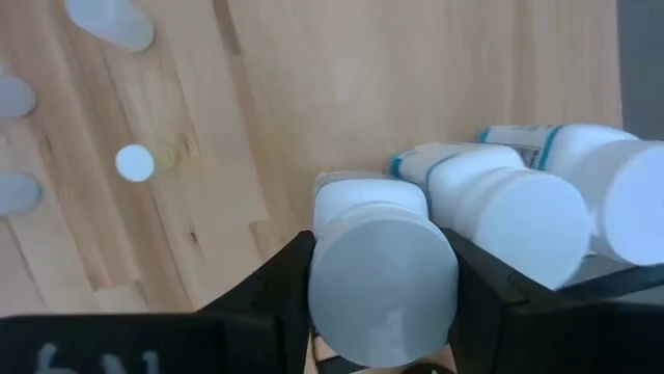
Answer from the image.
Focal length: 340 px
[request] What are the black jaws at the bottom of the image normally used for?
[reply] Gripping and holding objects.
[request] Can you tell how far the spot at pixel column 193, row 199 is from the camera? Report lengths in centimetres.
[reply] 30.9 centimetres
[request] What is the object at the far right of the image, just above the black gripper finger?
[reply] It is a white plastic bottle with a white cap.
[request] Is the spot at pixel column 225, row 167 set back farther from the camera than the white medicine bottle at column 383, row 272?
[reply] Yes
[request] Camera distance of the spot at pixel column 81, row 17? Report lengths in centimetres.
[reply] 21.9 centimetres
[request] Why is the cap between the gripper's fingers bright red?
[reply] The cap between the gripper's fingers is not red; it is white.
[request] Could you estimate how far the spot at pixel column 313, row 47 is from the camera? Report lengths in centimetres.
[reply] 15.9 centimetres
